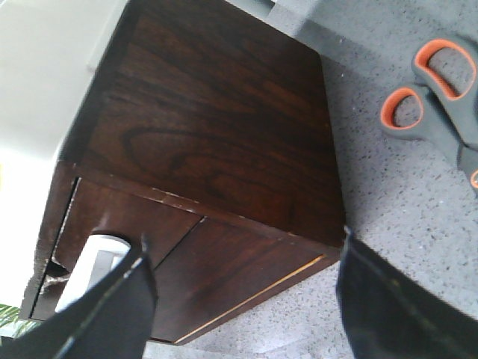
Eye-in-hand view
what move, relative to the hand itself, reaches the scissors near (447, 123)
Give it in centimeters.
Right 12.7 cm, up 1.9 cm and forward 12.1 cm.

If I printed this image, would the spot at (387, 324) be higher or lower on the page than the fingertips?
Lower.

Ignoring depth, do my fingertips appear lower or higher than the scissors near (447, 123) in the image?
Lower.

